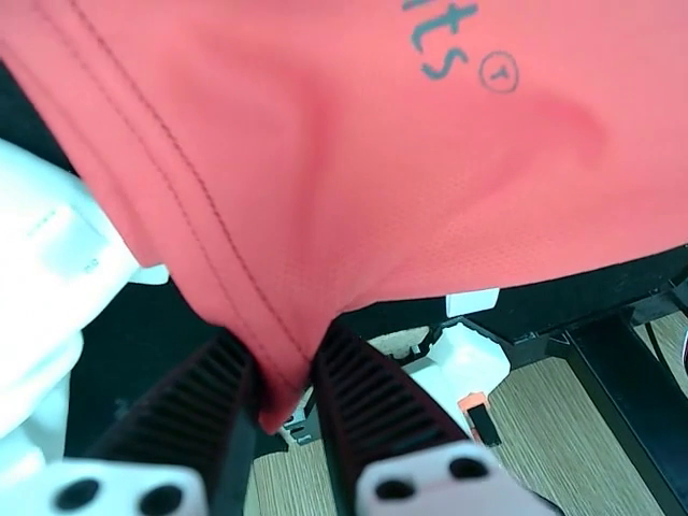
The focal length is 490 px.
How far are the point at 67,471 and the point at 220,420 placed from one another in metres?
0.03

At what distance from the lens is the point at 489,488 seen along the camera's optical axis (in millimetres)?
73

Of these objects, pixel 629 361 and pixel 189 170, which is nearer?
pixel 189 170

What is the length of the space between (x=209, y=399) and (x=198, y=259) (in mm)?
32

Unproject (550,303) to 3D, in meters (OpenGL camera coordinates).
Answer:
(0.099, -0.024, -0.221)

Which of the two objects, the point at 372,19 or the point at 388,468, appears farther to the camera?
the point at 372,19

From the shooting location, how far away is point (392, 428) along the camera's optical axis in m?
0.09

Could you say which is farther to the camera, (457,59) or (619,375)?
(619,375)

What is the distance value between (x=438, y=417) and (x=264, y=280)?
50 mm

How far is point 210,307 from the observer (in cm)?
11.4

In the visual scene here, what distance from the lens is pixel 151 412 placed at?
9.0cm

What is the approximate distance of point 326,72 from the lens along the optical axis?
113 millimetres

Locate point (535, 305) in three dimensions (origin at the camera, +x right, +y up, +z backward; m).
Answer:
(0.092, -0.025, -0.219)

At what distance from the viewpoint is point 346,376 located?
0.11 m

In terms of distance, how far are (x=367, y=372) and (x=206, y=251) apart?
4.5 cm

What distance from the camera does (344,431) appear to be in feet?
0.29

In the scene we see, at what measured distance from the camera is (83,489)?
7.3cm
